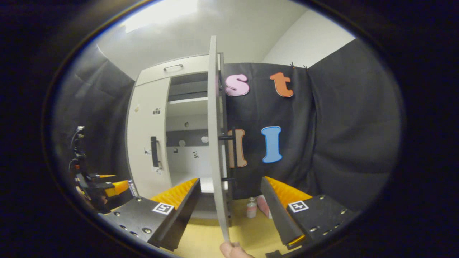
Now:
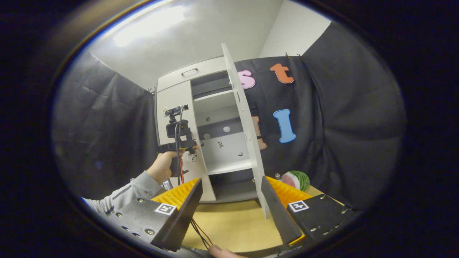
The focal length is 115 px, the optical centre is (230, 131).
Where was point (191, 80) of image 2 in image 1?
[172, 77]
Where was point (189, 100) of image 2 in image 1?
[163, 100]
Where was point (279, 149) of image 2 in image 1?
[260, 169]
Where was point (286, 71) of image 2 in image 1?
[287, 83]
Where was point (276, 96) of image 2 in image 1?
[269, 110]
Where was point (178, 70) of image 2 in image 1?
[163, 63]
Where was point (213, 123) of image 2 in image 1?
[191, 130]
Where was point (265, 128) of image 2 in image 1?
[249, 144]
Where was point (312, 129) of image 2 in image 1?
[301, 151]
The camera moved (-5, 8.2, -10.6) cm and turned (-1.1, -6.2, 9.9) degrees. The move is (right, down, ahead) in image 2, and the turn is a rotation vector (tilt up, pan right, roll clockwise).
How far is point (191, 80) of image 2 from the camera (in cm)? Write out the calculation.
Match in image 1: (172, 77)
Lens distortion: too large to triangulate
Depth ≈ 59.4 cm
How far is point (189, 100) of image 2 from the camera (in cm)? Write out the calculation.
Match in image 1: (163, 100)
Lens distortion: too large to triangulate
Depth ≈ 54.0 cm
